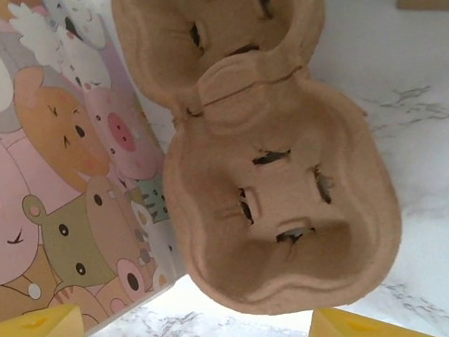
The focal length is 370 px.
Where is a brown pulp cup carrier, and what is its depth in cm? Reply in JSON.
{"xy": [280, 190], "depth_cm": 20.7}
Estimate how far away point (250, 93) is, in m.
0.168
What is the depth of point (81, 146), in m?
0.188
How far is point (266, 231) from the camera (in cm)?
21.2
